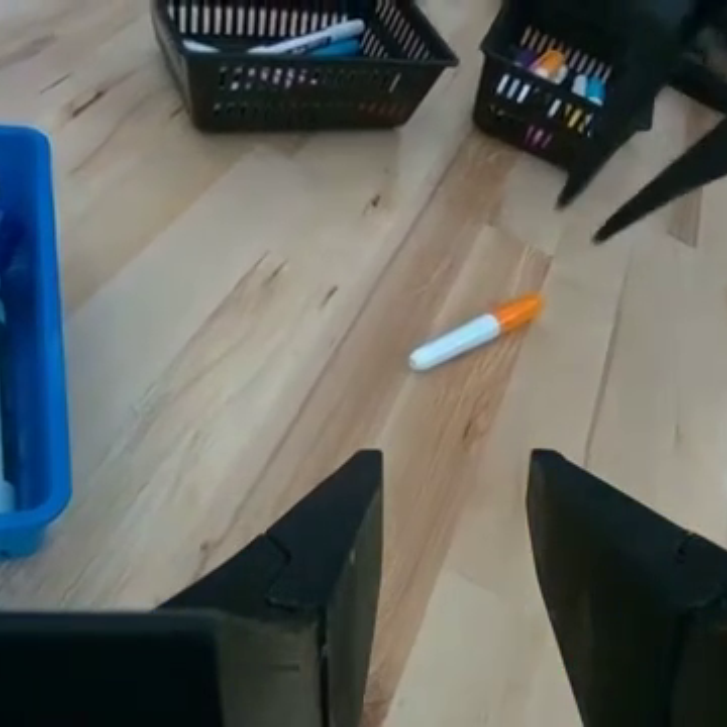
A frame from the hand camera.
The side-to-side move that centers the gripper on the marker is 2.3 centimeters right.
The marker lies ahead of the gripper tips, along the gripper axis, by 19.8 centimeters.
